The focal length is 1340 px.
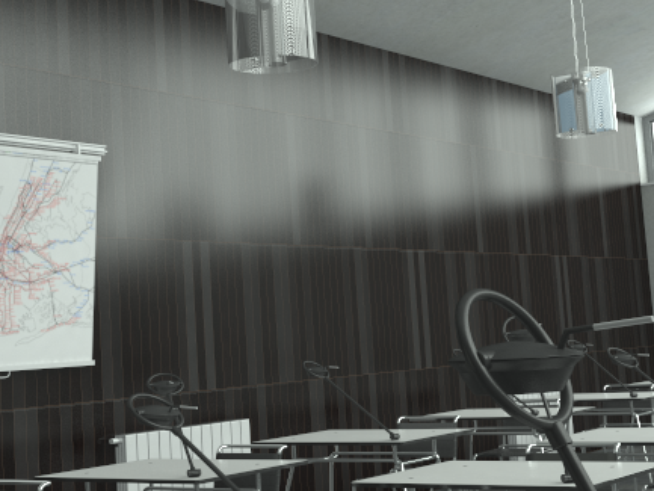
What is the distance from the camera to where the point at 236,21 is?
17.1ft

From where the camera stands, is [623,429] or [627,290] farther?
[627,290]

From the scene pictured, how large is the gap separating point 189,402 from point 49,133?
5.84 ft

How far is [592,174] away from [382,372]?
422 centimetres

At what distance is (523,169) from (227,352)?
4330 mm

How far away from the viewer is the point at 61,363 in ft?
22.7

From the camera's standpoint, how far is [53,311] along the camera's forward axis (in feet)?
22.6

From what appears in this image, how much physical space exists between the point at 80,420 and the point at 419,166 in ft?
12.8

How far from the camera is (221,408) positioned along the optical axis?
800 centimetres

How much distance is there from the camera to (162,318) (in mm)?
7656

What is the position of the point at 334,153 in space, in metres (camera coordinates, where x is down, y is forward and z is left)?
(-0.64, 9.22, -0.05)

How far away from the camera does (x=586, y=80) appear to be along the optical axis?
756 centimetres

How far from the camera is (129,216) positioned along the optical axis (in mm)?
7512

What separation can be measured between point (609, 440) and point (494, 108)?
19.1 ft

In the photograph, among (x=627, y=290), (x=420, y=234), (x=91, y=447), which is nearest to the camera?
(x=91, y=447)

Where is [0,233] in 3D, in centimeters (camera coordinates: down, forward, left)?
(-6, 659, 159)

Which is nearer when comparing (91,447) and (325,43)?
(91,447)

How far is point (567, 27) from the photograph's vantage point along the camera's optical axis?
1059 centimetres

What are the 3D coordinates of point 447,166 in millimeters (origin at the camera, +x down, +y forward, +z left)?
(-618, 10470, -949)

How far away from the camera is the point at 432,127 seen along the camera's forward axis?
10349 millimetres

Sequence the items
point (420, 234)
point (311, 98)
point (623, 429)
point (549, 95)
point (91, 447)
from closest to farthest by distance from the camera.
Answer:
point (623, 429) < point (91, 447) < point (311, 98) < point (420, 234) < point (549, 95)

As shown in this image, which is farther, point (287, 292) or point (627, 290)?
point (627, 290)

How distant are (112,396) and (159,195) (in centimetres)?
120
